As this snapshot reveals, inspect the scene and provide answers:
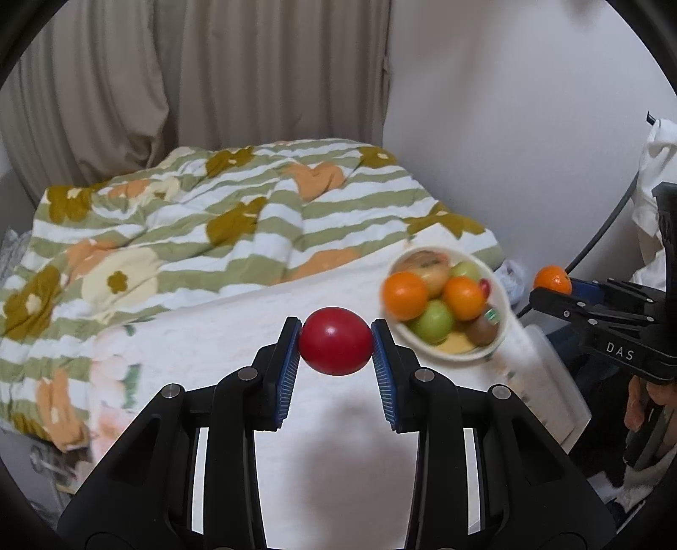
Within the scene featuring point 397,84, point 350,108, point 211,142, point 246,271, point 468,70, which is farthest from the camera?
point 350,108

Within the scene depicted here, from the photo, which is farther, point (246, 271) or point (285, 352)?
point (246, 271)

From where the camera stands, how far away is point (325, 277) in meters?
0.399

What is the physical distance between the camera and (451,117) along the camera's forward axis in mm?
852

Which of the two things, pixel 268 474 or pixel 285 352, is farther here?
pixel 268 474

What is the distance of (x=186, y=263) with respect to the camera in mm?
614

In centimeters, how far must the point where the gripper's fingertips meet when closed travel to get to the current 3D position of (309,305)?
22.6

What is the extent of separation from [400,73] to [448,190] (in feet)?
2.063

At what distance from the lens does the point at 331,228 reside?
2.496 ft

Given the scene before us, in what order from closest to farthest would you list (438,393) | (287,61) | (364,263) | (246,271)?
(438,393)
(364,263)
(246,271)
(287,61)

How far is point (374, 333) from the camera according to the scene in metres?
0.104

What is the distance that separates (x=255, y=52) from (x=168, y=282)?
1083 mm

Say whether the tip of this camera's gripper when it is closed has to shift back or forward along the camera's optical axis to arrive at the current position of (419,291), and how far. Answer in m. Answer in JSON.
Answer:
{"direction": "forward", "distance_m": 0.151}

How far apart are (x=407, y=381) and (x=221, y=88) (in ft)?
4.501

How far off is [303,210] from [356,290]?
50.8 cm

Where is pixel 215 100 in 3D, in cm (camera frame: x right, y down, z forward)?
(-59.8, -78.1, 100.9)

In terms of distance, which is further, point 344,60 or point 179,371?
point 344,60

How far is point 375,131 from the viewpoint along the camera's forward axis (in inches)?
51.73

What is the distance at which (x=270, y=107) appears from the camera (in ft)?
3.708

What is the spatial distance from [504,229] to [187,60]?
1.470 m

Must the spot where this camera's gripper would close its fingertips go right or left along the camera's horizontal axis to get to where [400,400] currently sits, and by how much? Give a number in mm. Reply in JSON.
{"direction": "right", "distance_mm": 19}

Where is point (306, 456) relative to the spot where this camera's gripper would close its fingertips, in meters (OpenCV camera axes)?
(-0.032, 0.173, 0.084)

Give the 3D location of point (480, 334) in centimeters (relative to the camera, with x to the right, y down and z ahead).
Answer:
(18.5, 9.7, 29.0)

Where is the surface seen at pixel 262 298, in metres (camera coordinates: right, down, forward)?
(-0.105, 0.056, 0.354)

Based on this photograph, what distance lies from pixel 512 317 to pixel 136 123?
141.6 centimetres

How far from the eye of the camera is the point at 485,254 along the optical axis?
599 millimetres

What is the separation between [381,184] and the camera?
3.005 ft
